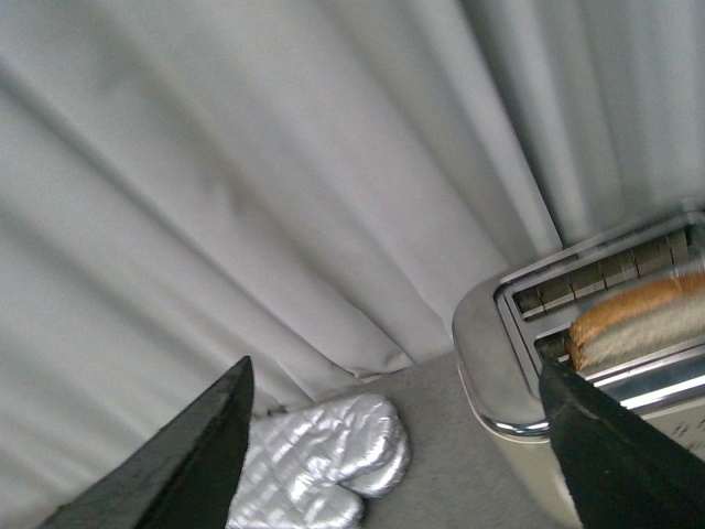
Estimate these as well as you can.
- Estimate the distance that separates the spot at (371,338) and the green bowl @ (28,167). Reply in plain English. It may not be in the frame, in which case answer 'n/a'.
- n/a
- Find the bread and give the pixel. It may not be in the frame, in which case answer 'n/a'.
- (636,322)
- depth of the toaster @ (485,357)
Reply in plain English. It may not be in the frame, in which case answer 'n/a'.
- By my estimate, the toaster @ (485,357) is 0.328 m from the camera.
